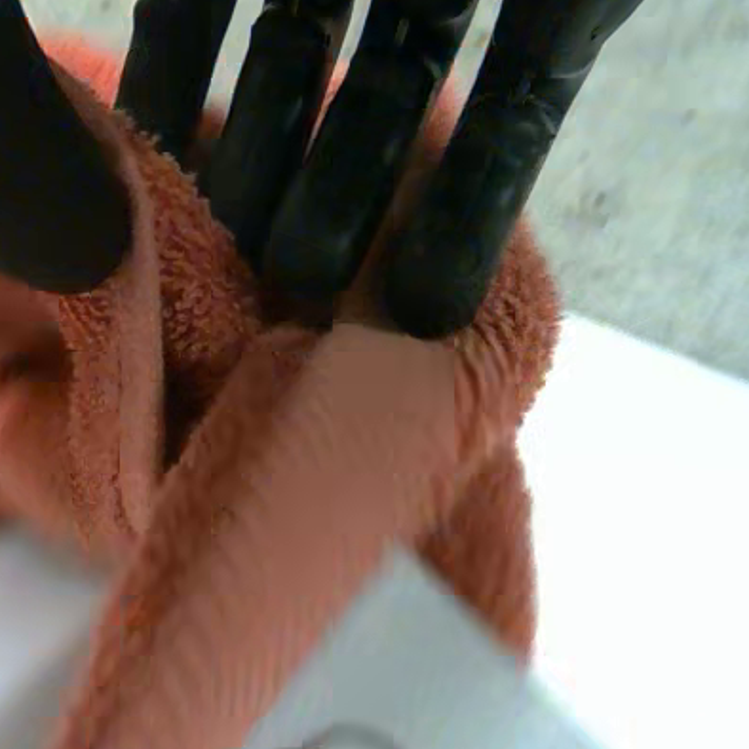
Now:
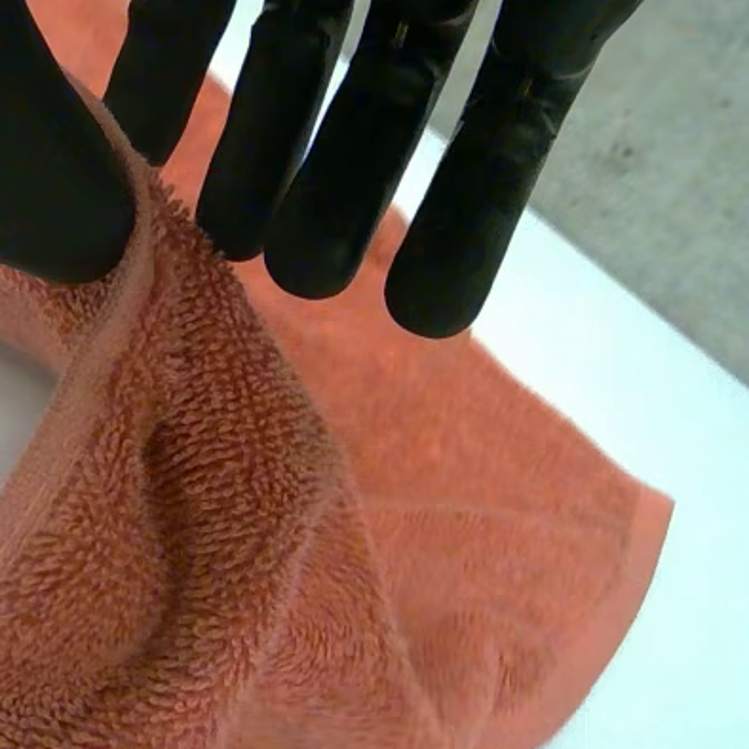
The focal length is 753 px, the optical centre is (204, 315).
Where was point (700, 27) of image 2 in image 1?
[630, 48]
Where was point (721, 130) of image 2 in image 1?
[695, 145]
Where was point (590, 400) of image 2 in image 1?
[700, 490]
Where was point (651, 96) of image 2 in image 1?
[604, 132]
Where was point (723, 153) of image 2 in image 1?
[708, 168]
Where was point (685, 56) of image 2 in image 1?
[625, 81]
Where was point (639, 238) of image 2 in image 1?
[650, 288]
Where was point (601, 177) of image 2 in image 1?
[582, 233]
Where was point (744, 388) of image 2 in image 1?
out of view
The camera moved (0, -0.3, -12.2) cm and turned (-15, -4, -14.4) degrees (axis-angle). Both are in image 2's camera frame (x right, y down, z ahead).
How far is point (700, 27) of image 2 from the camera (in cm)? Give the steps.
Same point in image 1: (630, 48)
Lens distortion: too large to triangulate
Depth ~ 51.8 cm
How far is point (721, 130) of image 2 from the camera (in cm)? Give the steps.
Same point in image 1: (695, 145)
Lens distortion: too large to triangulate
Depth ~ 52.7 cm
